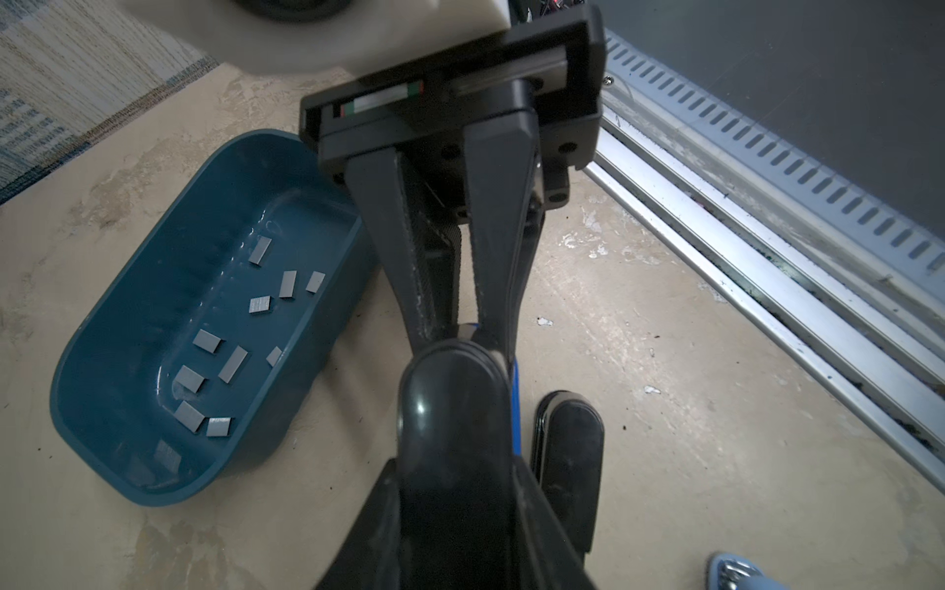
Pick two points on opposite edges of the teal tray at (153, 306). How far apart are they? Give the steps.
Real span ~ 16.9 cm
Opposite edges: (132, 256), (308, 390)
Span in the image = sqrt((308 - 132)**2 + (390 - 256)**2) = 221 px
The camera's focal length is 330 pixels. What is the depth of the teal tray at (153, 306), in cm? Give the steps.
Distance = focal length * real span / span in the image = 330 * 16.9 / 221 = 25.2 cm
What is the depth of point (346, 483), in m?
0.234
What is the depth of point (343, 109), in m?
0.111
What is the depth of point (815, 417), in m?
0.203
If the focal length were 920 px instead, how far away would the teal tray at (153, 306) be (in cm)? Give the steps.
Distance = focal length * real span / span in the image = 920 * 16.9 / 221 = 70.4 cm
